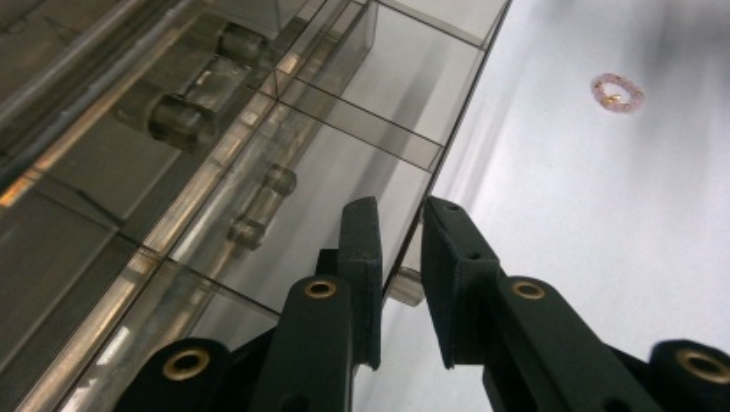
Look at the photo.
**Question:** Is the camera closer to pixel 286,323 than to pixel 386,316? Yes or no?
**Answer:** Yes

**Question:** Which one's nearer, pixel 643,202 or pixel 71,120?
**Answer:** pixel 71,120

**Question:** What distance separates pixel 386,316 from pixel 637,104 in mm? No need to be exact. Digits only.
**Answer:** 190

